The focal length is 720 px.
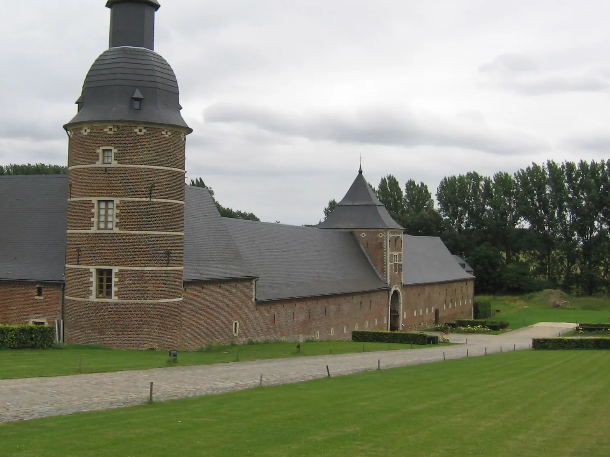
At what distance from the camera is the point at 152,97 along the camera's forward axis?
88.7 feet

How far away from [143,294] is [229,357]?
157 inches

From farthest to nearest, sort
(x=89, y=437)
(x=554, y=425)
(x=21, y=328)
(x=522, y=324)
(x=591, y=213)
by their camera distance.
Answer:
(x=591, y=213) → (x=522, y=324) → (x=21, y=328) → (x=554, y=425) → (x=89, y=437)

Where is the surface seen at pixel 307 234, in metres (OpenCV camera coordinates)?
(0.12, 0.39, 46.27)

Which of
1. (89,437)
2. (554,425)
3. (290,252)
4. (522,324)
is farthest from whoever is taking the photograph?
(522,324)

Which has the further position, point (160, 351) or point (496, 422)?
point (160, 351)

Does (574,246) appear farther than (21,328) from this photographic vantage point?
Yes

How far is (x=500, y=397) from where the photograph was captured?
18113mm

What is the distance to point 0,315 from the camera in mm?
28107

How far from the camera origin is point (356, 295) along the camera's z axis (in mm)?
46022

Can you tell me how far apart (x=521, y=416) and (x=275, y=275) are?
23604 mm

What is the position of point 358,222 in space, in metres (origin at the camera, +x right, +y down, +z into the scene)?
(3.85, -0.43, 51.99)

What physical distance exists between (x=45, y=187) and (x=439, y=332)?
33.4 meters

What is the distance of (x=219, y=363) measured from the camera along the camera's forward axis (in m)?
25.0

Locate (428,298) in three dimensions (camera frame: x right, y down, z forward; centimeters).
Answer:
(1010, 570, 5922)

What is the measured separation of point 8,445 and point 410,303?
150 feet

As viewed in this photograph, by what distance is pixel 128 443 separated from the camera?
38.5 feet

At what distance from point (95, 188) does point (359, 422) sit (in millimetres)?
16397

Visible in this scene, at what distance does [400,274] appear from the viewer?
5340 cm

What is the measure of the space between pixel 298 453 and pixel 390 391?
746cm

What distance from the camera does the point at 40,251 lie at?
2880 centimetres

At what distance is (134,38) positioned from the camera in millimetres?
27495

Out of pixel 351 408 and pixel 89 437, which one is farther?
pixel 351 408
